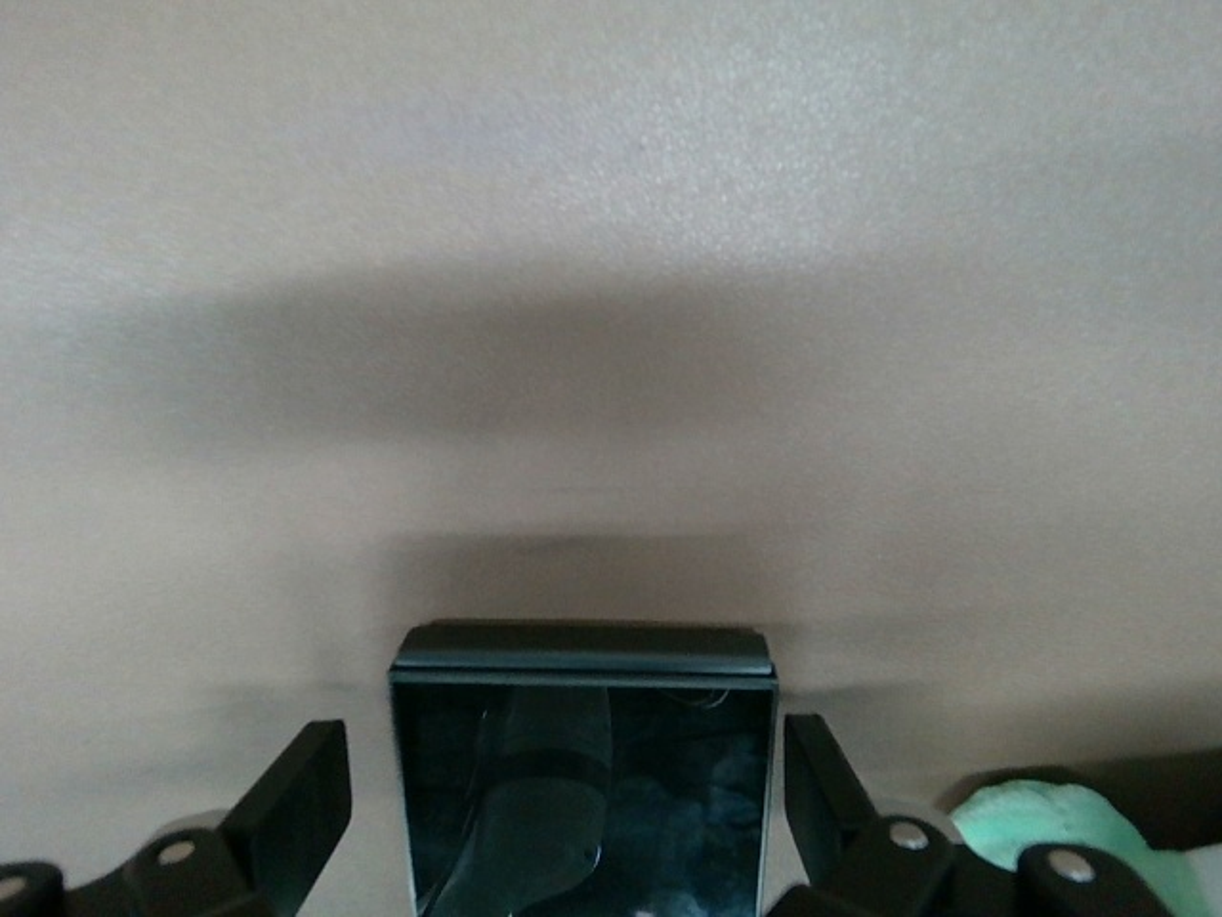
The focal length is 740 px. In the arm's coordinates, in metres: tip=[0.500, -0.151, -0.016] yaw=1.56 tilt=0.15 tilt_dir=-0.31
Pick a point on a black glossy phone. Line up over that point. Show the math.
Black glossy phone: pixel (583, 784)
Spot straight below the gripper: (566, 730)
Error right in the picture ≈ 0.005 m
Error up in the picture ≈ 0.000 m
Picture right, in the arm's axes = (cos(yaw), sin(yaw)) = (cos(1.56), sin(1.56)) = (0.011, 1.000)
Picture up, in the arm's axes = (-sin(yaw), cos(yaw)) = (-1.000, 0.011)
Move = error right × picture right + error up × picture up = 0.005 × (0.011, 1.000) + 0.000 × (-1.000, 0.011) = (0.000, 0.005) m
New position = tip + move = (0.500, -0.151) + (0.000, 0.005) = (0.500, -0.146) m
Length of the move = √(0.000² + 0.005²) = 0.005 m
Lined up already (within 0.02 m)? 0.005 < 0.02, so yes
